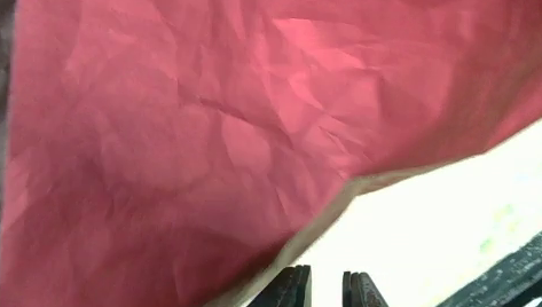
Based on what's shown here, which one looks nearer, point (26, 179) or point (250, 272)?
point (26, 179)

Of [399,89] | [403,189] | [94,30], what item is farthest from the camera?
[403,189]

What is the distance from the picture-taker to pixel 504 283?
0.795 feet

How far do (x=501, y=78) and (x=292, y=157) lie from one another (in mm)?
91

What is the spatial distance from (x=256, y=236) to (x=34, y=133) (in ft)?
0.275

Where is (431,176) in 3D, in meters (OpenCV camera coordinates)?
(0.071, 0.010, 0.210)

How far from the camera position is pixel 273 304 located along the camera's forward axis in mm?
106

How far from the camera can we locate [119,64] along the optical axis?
170mm

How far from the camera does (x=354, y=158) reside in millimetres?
194

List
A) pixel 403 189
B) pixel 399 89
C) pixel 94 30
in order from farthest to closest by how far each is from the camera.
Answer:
1. pixel 403 189
2. pixel 399 89
3. pixel 94 30

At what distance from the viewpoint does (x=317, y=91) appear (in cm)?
18.5

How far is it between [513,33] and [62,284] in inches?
7.68

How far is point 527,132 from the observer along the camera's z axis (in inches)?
8.31

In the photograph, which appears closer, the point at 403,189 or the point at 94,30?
the point at 94,30

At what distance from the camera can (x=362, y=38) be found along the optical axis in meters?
0.180

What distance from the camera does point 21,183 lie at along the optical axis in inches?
6.94

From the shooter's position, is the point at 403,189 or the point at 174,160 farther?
the point at 403,189

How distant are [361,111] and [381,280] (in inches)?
3.44

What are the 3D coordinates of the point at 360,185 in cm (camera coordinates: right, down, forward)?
(3.7, 1.3, 20.2)

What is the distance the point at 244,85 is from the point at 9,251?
0.325 feet

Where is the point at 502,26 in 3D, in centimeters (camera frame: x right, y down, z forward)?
(8.8, -4.9, 18.2)

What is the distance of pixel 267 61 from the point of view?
180mm

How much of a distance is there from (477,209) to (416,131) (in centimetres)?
6.0
